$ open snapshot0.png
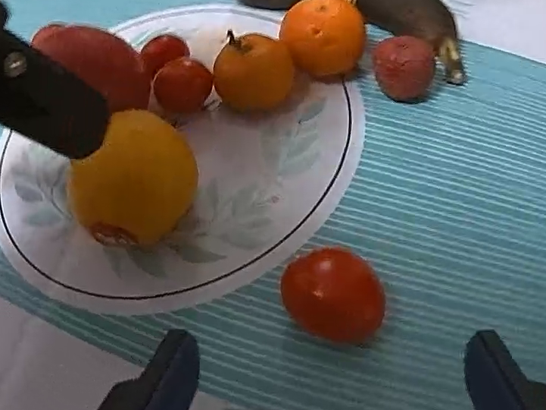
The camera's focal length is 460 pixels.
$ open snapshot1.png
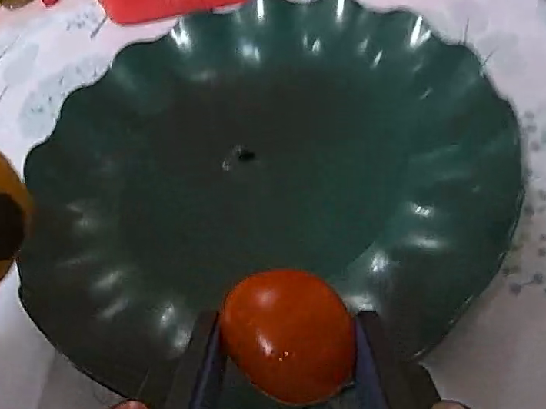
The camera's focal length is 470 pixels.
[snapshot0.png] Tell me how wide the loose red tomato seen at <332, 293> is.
1.4 inches
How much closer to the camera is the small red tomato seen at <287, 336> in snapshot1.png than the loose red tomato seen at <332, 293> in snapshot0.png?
1.8 inches
